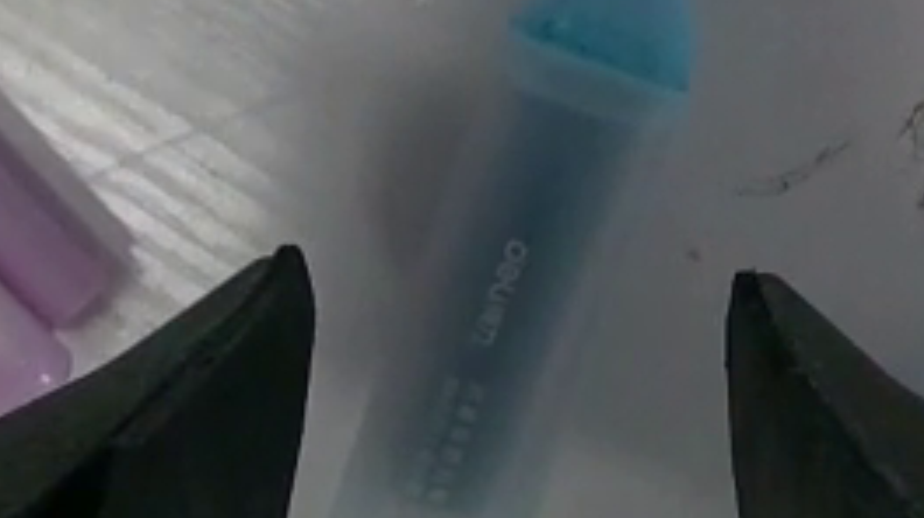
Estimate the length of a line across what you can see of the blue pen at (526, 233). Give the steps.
Actual size ≈ 2.0 cm
Endpoints: (445, 203), (593, 258)
Size in pixels = √((593 − 445)² + (258 − 203)²) = 158 px
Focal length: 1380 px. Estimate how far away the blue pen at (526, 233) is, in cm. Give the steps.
Distance = focal length × actual size ÷ size in pixels = 1380 × 2.0 ÷ 158 = 17.5 cm
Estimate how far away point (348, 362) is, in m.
0.178
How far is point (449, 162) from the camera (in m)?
0.172
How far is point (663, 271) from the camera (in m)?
0.177
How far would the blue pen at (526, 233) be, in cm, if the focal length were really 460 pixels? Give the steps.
Distance = focal length × actual size ÷ size in pixels = 460 × 2.0 ÷ 158 = 5.8 cm
